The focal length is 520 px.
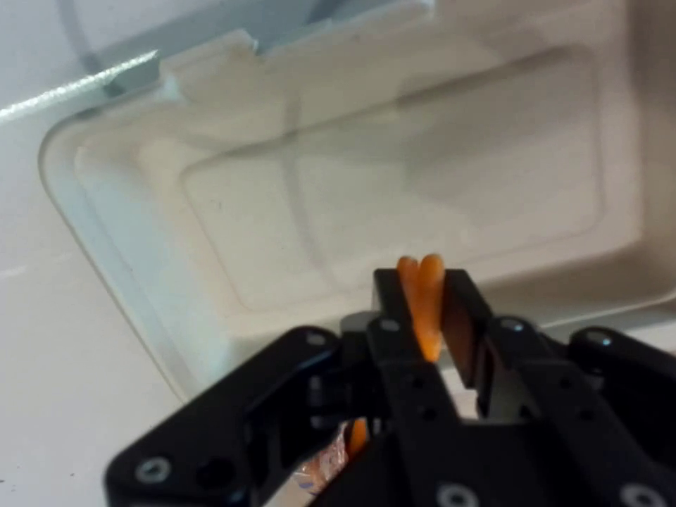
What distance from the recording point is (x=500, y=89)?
0.19 meters

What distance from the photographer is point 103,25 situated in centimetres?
17.9

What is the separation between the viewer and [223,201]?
0.21m

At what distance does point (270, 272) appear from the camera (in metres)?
0.23

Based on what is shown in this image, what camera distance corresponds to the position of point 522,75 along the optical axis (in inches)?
7.41

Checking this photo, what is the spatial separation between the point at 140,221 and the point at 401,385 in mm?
161

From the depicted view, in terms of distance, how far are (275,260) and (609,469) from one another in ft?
0.56

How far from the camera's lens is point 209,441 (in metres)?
0.09

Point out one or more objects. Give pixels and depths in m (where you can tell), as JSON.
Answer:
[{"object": "tan takeout container", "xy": [364, 190], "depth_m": 0.212}, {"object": "bag", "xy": [321, 466]}]

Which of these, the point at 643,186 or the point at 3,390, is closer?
the point at 643,186

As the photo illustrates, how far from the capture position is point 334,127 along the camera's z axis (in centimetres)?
19.8

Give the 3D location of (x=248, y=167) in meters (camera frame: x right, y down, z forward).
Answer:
(-0.036, -0.035, 0.206)

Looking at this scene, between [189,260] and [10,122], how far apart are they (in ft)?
0.29

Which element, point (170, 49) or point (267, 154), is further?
point (267, 154)

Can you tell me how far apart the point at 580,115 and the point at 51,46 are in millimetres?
195

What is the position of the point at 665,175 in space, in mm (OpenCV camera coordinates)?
(128, -31, 207)

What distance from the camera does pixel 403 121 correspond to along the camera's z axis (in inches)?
7.76

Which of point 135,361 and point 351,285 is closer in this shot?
point 351,285
